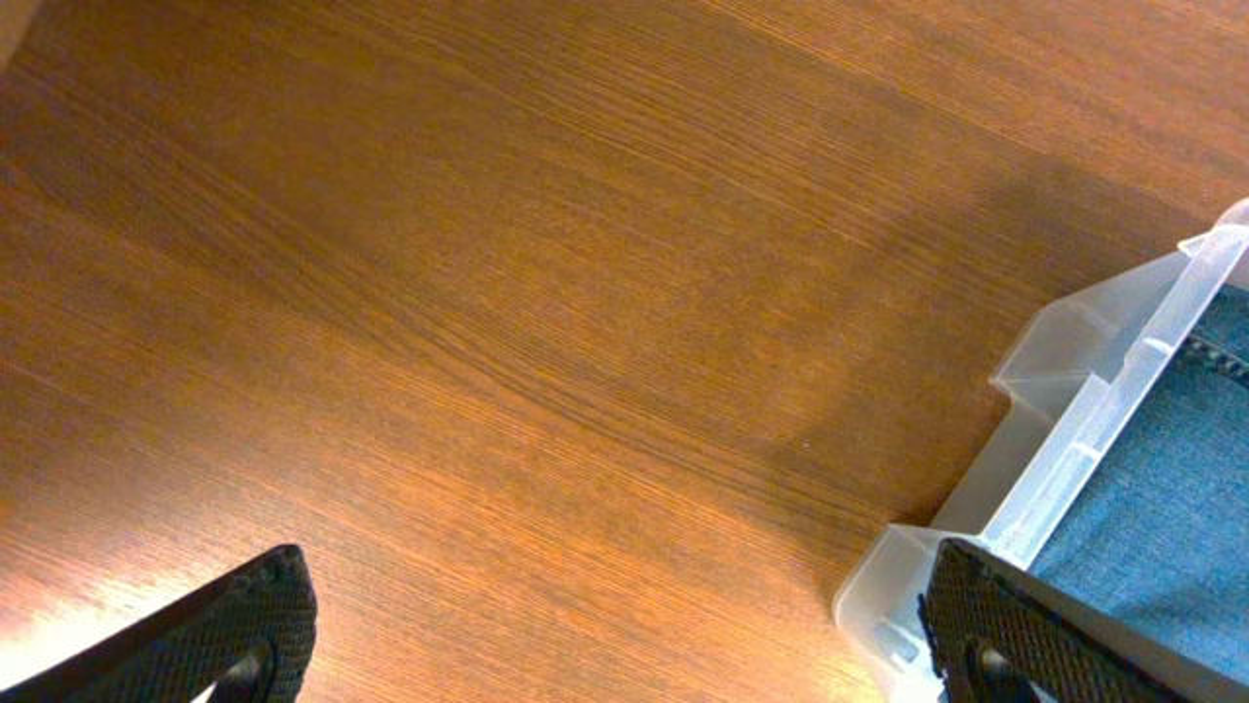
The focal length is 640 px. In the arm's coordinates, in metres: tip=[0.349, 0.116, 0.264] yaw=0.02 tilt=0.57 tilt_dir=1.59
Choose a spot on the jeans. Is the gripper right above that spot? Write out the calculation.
Jeans: at (1142, 555)
Spot straight below the gripper: (623, 466)
Offset right in the picture ≈ 0.231 m
Offset up in the picture ≈ -0.033 m
Picture right, in the arm's axes = (cos(yaw), sin(yaw)) = (cos(0.02), sin(0.02)) = (1.000, 0.020)
Picture up, in the arm's axes = (-sin(yaw), cos(yaw)) = (-0.020, 1.000)
Move = offset right · picture right + offset up · picture up = 0.231 · (1.000, 0.020) + (-0.033) · (-0.020, 1.000) = (0.232, -0.028) m
New position = tip + move = (0.349, 0.116) + (0.232, -0.028) = (0.581, 0.088) m
Length of the move = √(0.232² + (-0.028)²) = 0.234 m
Lined up (within 0.02 m)? 0.234 ≥ 0.02, so no
